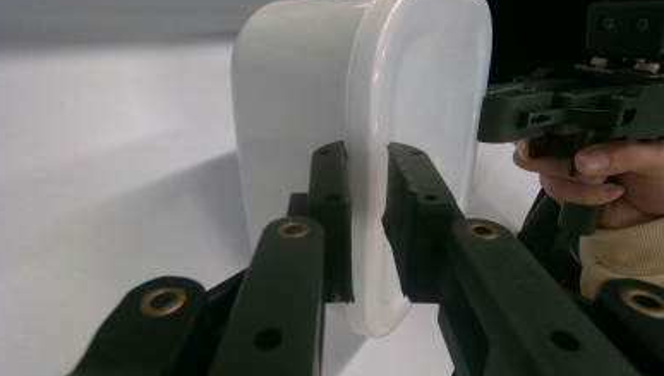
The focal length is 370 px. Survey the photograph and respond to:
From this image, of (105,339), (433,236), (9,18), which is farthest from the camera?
(9,18)

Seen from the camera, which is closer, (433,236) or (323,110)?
(433,236)

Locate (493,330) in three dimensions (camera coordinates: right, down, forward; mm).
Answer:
(25, 22, 56)

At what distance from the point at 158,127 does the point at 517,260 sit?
0.170 m

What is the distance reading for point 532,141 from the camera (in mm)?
249

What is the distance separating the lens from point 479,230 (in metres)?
0.076

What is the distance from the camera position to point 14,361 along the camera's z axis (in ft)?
0.382

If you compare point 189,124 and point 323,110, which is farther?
point 189,124

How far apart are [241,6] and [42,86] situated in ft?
0.482

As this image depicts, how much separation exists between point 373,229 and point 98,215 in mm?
108

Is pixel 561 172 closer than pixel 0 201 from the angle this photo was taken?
No

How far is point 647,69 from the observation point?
0.206m

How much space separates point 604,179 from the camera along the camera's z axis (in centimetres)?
23.6

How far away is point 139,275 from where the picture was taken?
0.486ft

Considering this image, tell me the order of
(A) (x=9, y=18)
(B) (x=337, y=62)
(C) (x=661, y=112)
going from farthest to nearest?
(C) (x=661, y=112), (A) (x=9, y=18), (B) (x=337, y=62)

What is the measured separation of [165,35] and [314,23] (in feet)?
0.375

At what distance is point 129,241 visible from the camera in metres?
0.151

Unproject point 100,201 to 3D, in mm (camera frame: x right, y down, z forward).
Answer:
(-93, 5, 151)

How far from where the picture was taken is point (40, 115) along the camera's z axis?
0.150m

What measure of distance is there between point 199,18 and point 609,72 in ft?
0.817

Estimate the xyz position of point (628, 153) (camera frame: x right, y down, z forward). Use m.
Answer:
(0.176, -0.020, 0.214)

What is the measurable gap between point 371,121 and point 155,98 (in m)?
0.123

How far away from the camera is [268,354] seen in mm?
49
